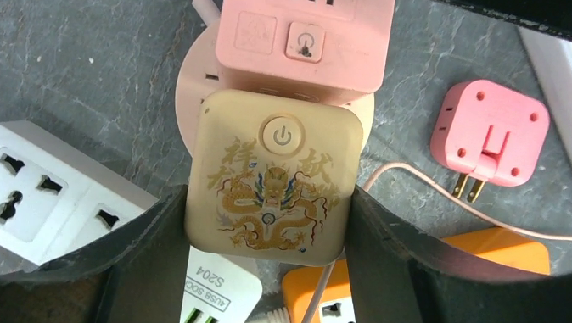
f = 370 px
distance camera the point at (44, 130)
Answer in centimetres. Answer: The distance between the lens and the point at (44, 130) is 18.9 centimetres.
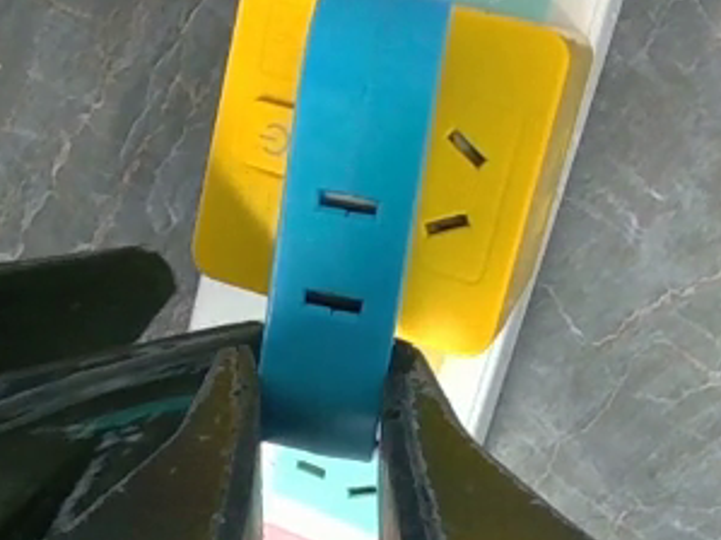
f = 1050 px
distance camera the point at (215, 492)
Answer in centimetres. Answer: The distance between the lens and the point at (215, 492) is 9.3 centimetres.
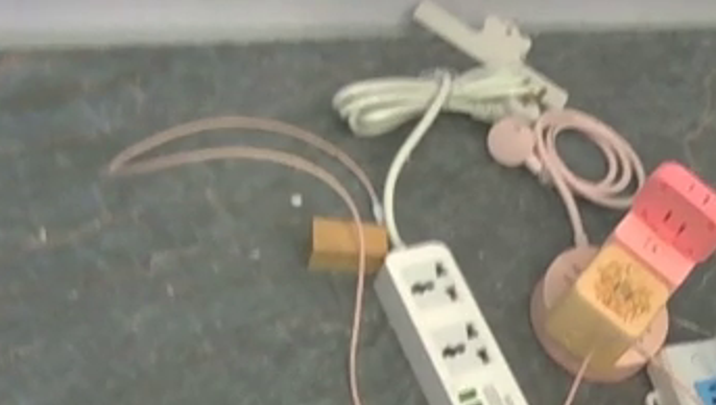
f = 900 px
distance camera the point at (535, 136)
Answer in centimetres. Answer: The distance between the lens and the point at (535, 136) is 72.4 centimetres.
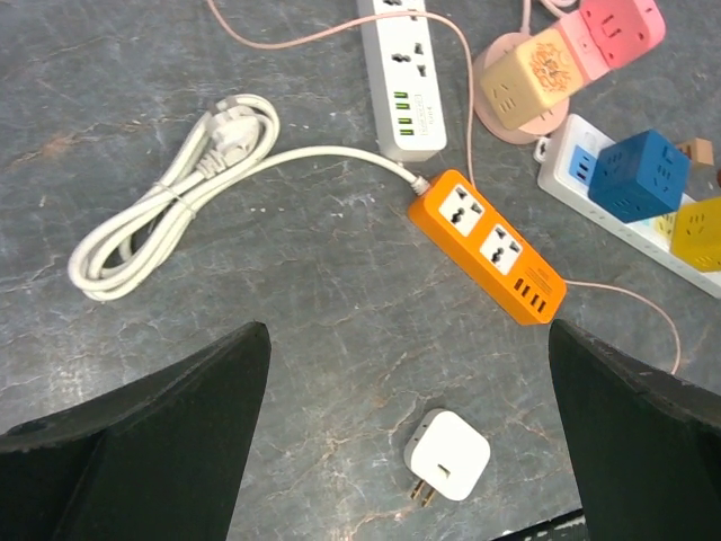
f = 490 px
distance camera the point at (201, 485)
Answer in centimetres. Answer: The distance between the lens and the point at (201, 485) is 10.5 centimetres.
